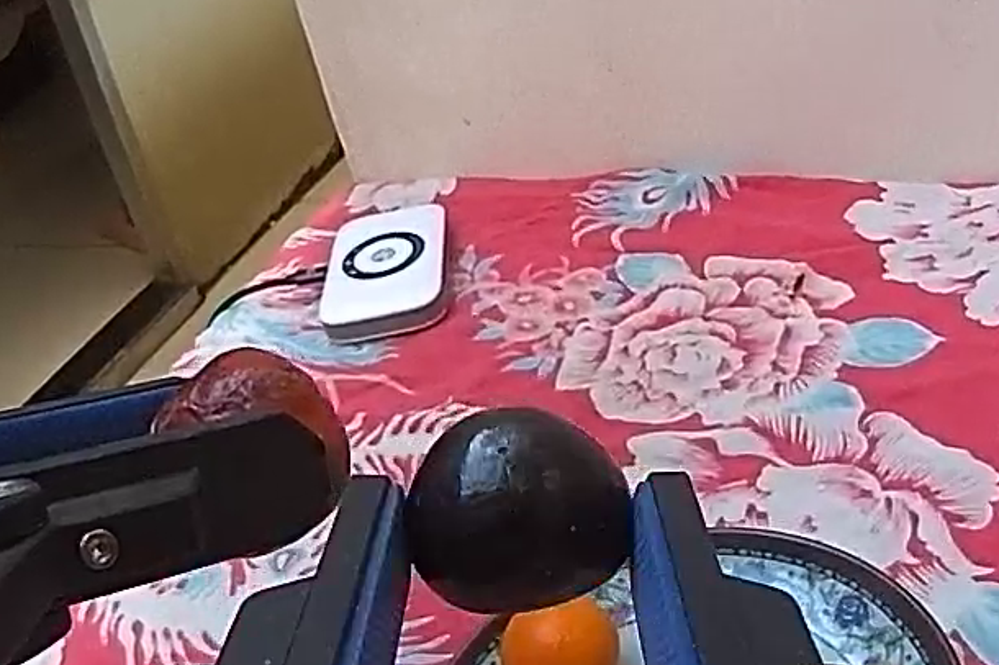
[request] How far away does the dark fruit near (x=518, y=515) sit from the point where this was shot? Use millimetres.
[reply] 114 mm
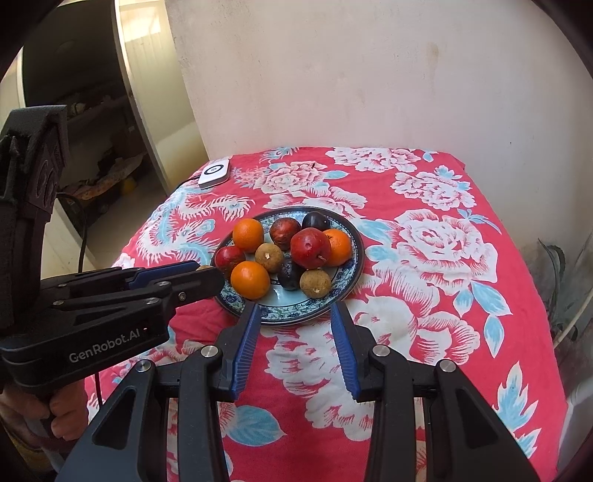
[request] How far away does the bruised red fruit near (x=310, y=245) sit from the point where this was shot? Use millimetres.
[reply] 168 mm
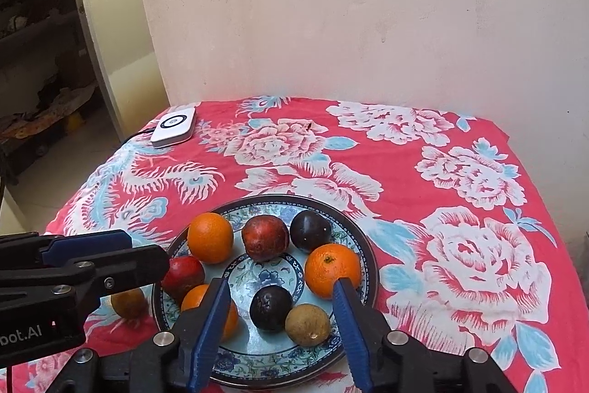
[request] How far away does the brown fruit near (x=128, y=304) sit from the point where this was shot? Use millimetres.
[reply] 162 mm
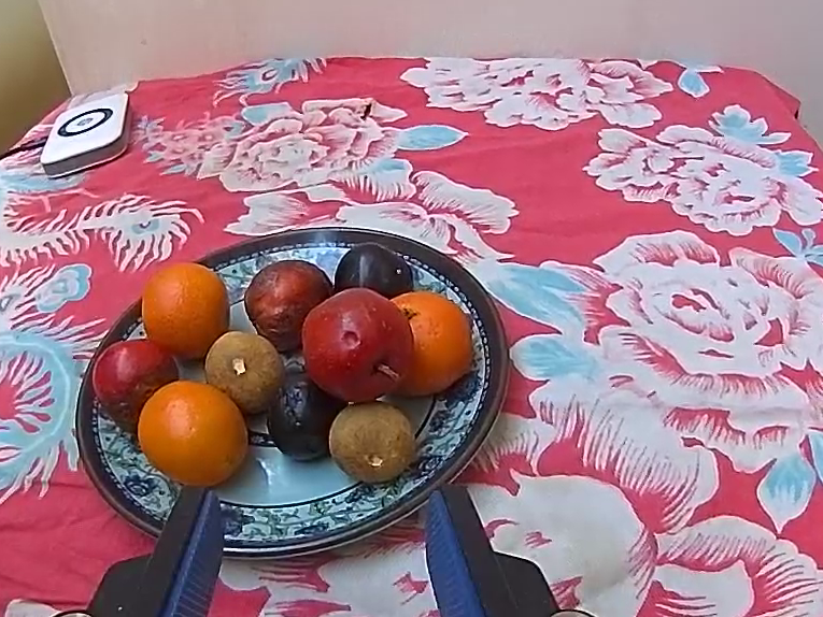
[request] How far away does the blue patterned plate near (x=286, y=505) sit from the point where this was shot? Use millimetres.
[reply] 193 mm
